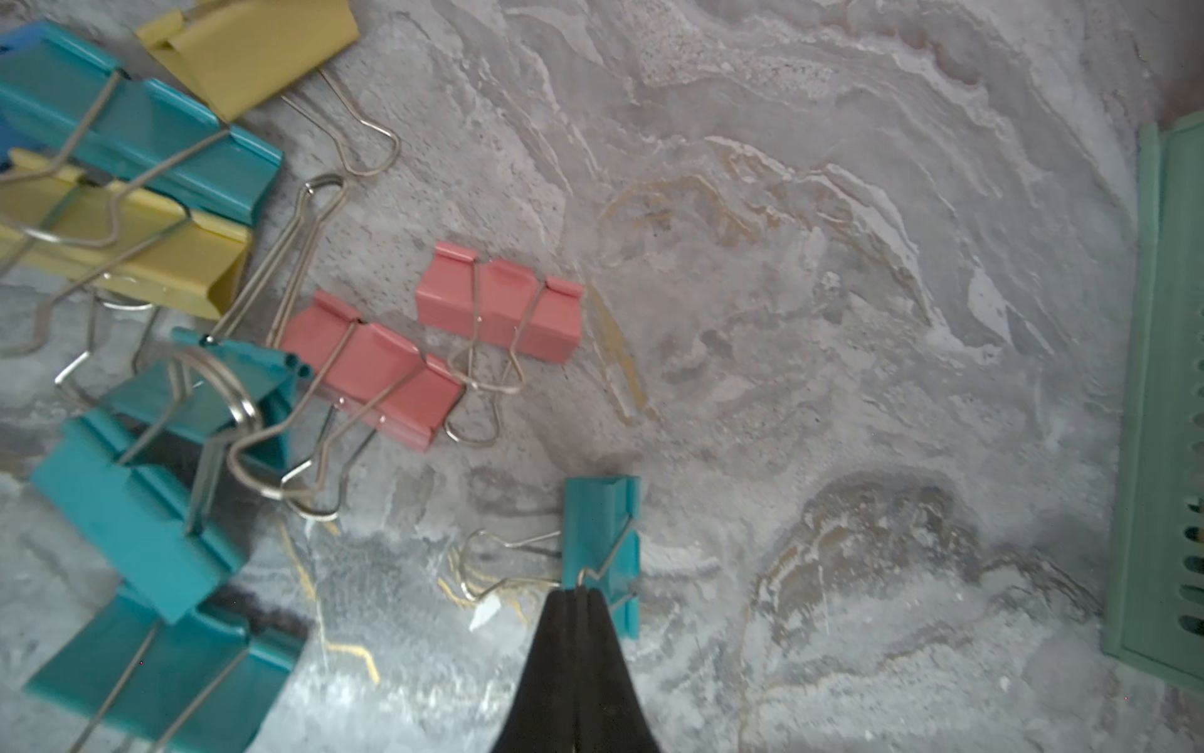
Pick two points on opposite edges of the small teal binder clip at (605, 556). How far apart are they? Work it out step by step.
Physical size ≈ 2.8 cm
Opposite edges: (561, 556), (639, 557)
Size in the image = √((639 − 561)² + (557 − 556)²) = 78 px
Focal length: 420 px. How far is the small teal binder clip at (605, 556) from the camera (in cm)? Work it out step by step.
Distance from the camera = focal length × physical size ÷ size in the image = 420 × 2.8 ÷ 78 = 15.1 cm
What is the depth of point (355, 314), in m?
0.133
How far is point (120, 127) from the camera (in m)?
0.111
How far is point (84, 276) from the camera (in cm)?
10.7
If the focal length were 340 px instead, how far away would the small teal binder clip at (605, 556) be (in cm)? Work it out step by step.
Distance from the camera = focal length × physical size ÷ size in the image = 340 × 2.8 ÷ 78 = 12.2 cm
